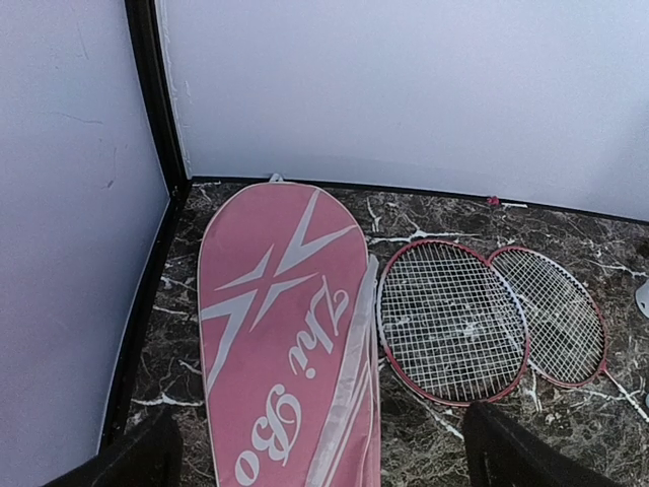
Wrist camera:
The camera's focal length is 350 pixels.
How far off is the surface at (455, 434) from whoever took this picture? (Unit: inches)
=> Approx. 12.5 in.
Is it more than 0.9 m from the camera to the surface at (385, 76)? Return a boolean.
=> False
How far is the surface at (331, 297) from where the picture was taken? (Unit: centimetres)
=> Approx. 40.8 cm.
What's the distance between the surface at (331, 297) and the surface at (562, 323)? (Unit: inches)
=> Approx. 13.5 in.
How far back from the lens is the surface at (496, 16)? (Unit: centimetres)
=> Approx. 34.5 cm.
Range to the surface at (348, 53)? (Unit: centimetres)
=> Approx. 40.8 cm.
